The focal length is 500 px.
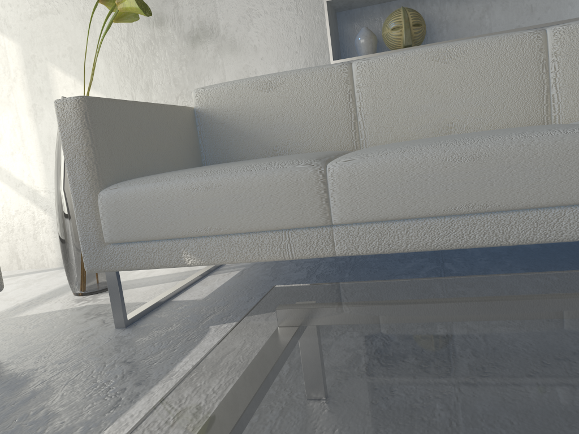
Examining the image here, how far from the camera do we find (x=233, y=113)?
1.72 meters

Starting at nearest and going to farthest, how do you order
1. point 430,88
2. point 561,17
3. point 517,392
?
point 517,392 → point 430,88 → point 561,17

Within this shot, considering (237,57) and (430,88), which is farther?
(237,57)

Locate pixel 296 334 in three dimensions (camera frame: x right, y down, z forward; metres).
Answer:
(0.01, 0.13, 0.57)

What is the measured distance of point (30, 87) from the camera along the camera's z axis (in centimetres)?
219

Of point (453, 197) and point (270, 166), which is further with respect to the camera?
point (270, 166)

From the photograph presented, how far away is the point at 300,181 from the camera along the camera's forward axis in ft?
3.52

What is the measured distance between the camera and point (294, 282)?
1.51m

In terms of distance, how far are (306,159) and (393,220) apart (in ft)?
0.76

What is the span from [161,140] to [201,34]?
64cm

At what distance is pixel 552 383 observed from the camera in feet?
1.29

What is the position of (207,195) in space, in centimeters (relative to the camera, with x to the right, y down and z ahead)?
(-18, -5, 113)

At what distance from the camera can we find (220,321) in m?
1.24

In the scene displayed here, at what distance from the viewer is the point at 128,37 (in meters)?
2.04

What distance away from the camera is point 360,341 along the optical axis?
0.52 metres

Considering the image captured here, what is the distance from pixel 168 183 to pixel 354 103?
731mm

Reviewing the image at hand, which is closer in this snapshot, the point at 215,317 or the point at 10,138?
the point at 215,317

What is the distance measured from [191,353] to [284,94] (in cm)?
94

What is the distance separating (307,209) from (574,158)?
520 mm

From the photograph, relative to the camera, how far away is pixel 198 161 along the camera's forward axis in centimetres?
176

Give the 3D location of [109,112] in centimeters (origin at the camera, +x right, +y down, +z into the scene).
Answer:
(-46, -27, 129)

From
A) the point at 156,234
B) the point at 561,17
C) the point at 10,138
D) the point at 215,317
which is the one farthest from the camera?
the point at 10,138

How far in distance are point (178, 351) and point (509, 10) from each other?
167 cm
